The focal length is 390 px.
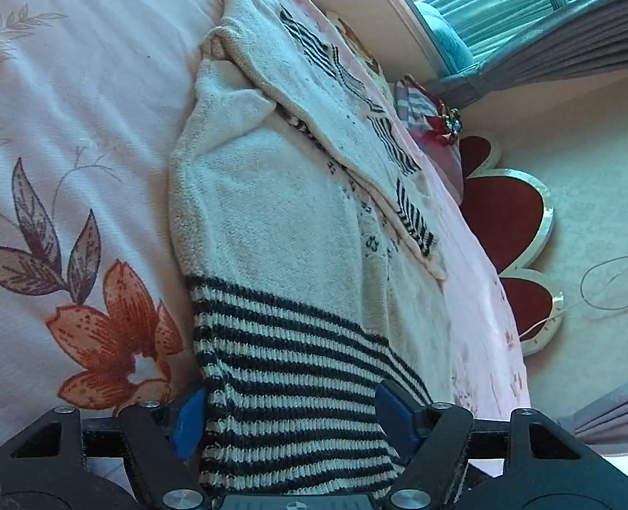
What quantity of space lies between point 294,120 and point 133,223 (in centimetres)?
15.9

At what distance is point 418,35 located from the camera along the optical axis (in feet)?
6.039

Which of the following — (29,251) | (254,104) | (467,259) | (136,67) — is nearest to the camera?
(29,251)

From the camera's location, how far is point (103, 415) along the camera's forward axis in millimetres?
109

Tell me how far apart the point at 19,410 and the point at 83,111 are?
0.403ft

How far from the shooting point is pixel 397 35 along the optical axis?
183.8 cm

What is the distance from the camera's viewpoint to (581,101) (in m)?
1.913

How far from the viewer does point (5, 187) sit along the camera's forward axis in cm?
10.0

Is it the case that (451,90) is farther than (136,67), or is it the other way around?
(451,90)

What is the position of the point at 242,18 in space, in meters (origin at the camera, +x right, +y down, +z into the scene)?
(-0.052, -0.184, 0.256)

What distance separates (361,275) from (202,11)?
0.767ft

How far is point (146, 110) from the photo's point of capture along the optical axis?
0.571 feet

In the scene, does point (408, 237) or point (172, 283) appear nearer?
point (172, 283)

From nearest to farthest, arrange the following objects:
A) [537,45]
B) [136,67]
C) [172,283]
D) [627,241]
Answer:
[172,283]
[136,67]
[627,241]
[537,45]

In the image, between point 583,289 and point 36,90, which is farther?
point 583,289

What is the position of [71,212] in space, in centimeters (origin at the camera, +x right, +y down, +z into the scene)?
(-8.8, -1.8, 12.3)

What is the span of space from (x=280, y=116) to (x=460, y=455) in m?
0.242

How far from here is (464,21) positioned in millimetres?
2717

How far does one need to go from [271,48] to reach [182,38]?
82mm

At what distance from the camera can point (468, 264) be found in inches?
26.94

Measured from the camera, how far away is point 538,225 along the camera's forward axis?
64.48 inches

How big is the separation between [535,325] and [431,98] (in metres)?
1.196

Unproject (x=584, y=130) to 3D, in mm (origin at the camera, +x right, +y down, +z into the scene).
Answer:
(1601, -780, 1812)
